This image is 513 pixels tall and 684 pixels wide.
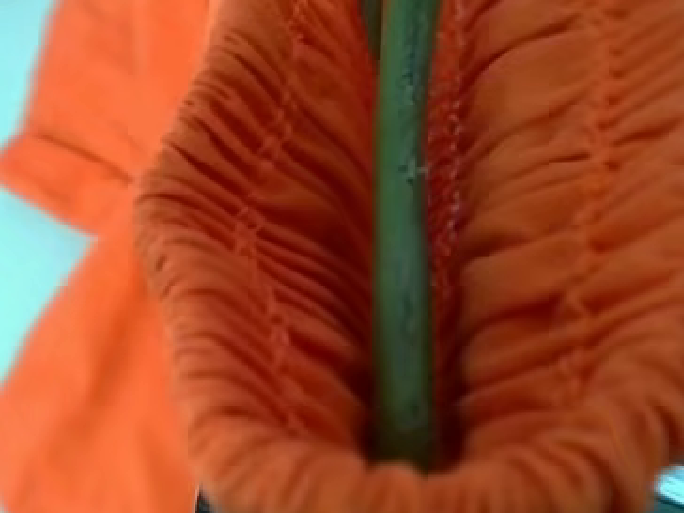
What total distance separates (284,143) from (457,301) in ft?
0.107

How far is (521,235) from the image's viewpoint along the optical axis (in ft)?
0.324

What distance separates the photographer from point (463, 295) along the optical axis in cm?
10.1

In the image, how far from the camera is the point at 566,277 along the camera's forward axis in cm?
9.3

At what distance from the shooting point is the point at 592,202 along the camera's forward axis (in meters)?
0.096

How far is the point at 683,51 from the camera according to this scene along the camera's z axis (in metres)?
0.098

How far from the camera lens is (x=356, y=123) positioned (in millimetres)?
111

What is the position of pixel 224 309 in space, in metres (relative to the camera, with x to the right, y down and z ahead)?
(-0.015, 0.007, 0.092)

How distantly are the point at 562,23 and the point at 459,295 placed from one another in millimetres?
40

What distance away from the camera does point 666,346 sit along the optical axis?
0.085 meters

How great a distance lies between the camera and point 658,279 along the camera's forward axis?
89mm

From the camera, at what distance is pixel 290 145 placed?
0.345 feet

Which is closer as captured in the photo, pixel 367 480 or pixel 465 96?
pixel 367 480

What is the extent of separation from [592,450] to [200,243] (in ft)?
0.171

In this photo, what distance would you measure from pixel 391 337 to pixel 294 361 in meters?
0.014

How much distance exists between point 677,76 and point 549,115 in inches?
0.64

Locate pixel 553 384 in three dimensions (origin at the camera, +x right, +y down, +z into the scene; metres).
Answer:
(0.025, 0.015, 0.089)

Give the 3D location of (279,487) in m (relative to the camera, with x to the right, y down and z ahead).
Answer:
(-0.007, 0.024, 0.077)
